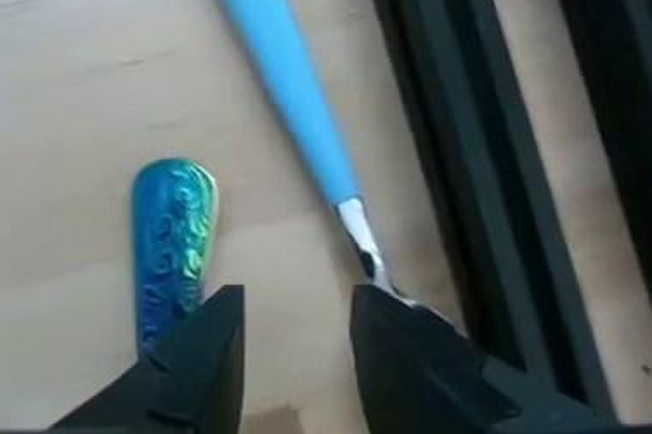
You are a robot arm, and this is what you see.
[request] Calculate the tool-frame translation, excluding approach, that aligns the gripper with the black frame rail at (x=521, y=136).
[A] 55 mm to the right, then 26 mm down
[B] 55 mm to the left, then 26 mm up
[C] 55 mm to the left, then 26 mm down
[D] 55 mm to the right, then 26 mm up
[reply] [D]
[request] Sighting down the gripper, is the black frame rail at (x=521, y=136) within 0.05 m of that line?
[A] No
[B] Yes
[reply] [A]
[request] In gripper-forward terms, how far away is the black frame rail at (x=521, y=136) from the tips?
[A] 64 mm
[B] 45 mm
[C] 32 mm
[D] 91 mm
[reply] [B]
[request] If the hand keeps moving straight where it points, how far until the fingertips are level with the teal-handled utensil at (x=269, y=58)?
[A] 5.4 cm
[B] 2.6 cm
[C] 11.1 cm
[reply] [A]
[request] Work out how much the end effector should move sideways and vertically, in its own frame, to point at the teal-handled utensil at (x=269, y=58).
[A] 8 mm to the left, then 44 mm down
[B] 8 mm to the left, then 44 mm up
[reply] [B]
